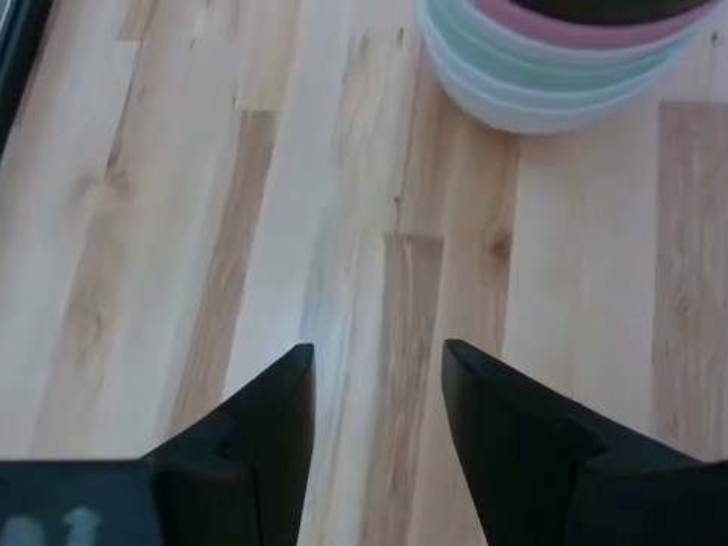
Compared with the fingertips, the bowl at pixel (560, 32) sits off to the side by 8.9 cm right.
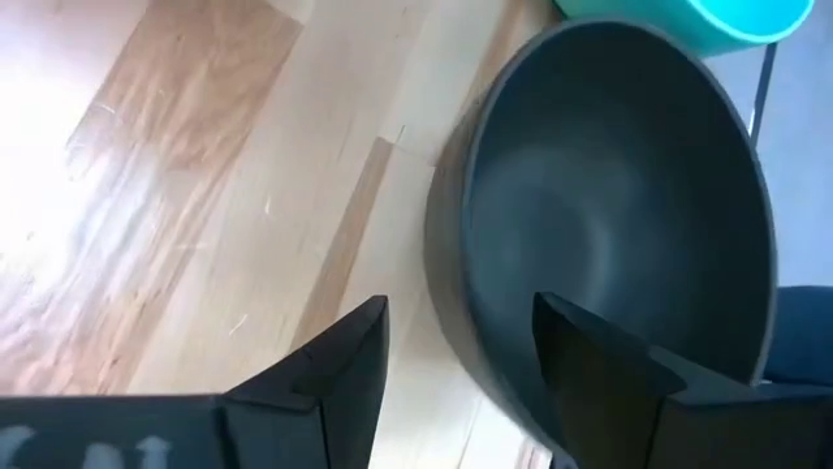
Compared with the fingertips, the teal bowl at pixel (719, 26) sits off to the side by 10.2 cm right.
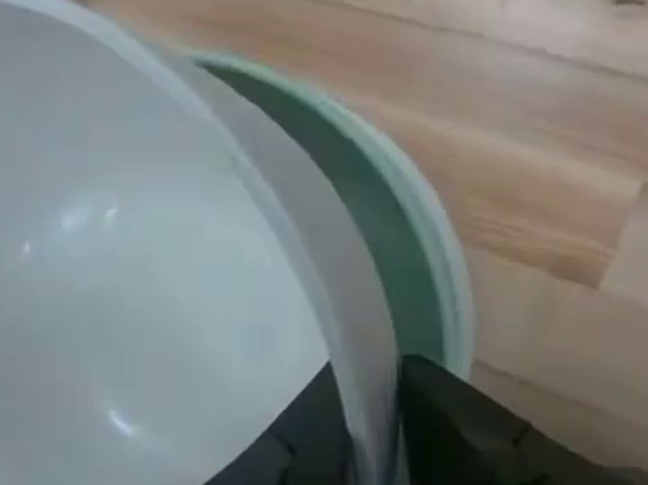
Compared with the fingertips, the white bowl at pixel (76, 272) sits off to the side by 8.0 cm left.
